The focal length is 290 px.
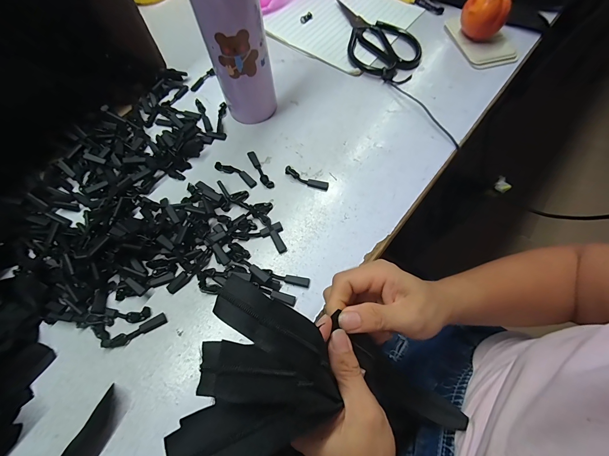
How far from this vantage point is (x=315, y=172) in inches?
13.30

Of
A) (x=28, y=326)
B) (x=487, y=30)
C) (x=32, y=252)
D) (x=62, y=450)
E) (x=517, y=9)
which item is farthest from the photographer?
(x=517, y=9)

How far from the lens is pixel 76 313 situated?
0.901ft

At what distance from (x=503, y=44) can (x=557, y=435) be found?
1.528 ft

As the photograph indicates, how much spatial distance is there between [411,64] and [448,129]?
0.12 m

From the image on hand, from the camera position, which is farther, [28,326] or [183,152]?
[183,152]

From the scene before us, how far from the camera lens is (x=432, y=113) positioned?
356 millimetres

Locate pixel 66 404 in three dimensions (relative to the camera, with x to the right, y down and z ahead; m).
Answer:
(-0.206, 0.153, 0.250)

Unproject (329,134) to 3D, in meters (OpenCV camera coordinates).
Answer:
(0.032, -0.117, 0.361)

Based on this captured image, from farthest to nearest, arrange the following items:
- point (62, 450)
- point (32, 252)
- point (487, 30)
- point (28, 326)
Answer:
point (487, 30) → point (32, 252) → point (28, 326) → point (62, 450)

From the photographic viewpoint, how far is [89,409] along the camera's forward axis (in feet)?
0.81

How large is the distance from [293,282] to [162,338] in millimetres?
132

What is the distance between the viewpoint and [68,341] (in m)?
0.27

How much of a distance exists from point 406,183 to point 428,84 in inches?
6.36

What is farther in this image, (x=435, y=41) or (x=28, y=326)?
(x=435, y=41)

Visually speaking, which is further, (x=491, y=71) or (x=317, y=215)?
(x=491, y=71)

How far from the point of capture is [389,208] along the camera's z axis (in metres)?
0.32

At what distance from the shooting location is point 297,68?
41.7cm

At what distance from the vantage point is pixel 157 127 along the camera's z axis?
0.38 m

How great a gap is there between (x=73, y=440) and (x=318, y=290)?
9.36 inches

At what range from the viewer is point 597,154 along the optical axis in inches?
48.37

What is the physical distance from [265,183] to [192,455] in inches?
10.06

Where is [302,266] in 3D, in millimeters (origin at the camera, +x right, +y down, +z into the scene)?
(-2, 39, 292)
